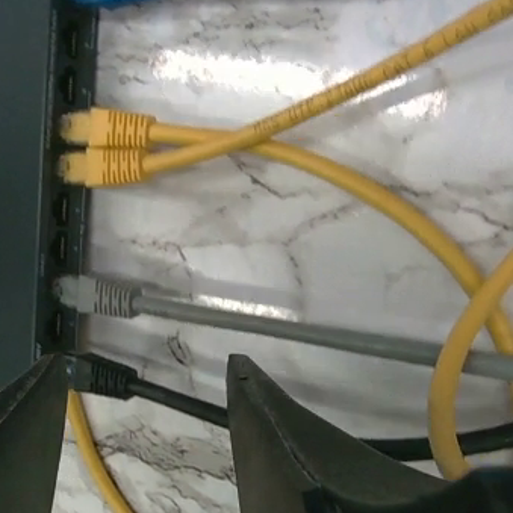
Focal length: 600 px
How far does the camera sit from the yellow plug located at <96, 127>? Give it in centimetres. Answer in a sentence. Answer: The camera is separated from the yellow plug located at <96, 127> by 20.1 centimetres.
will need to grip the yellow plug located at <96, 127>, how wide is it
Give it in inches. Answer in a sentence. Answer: A grasp on the yellow plug located at <96, 127> requires a jaw opening of about 0.5 inches.
